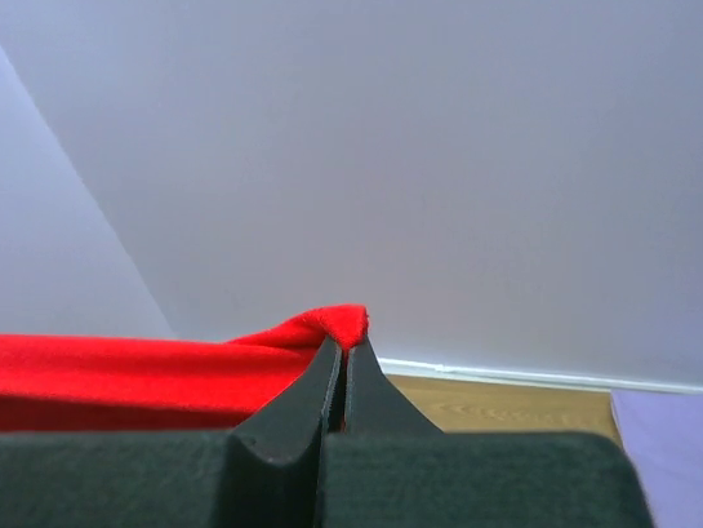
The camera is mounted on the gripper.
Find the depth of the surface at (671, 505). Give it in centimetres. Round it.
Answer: 57
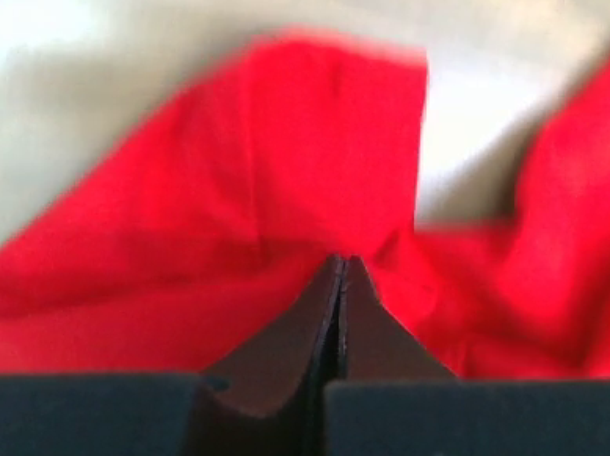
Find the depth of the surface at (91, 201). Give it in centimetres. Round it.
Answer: 15
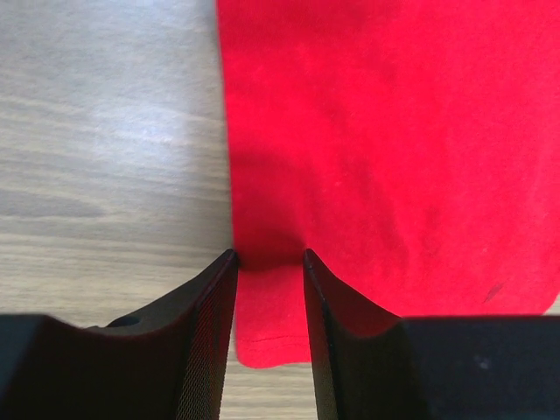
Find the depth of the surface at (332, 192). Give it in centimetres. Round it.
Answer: 14
